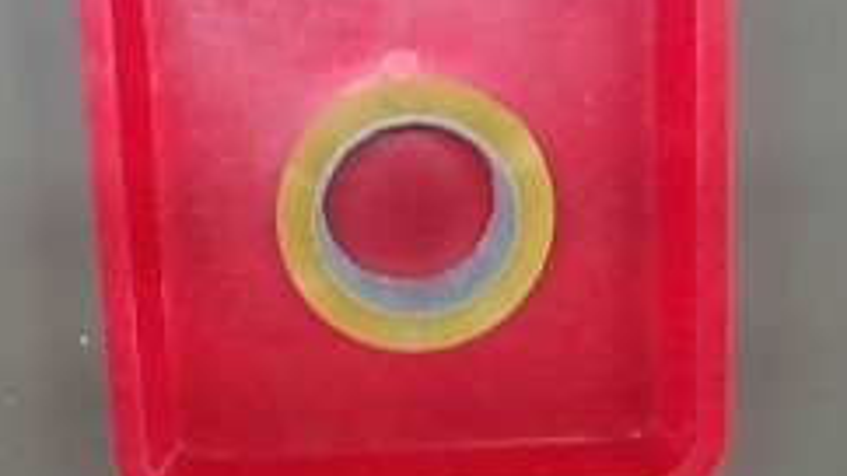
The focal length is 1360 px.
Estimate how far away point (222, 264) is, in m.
0.601
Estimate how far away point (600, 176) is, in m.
0.587
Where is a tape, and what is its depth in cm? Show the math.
Position in the image: (393, 309)
Endpoints: (278, 213), (554, 213)
Size in the image = 554 − 278 = 276 px
Real size ≈ 11.2 cm
Depth = focal length × real size / size in the image = 1360 × 11.2 / 276 = 55.2 cm
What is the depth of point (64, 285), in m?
0.608
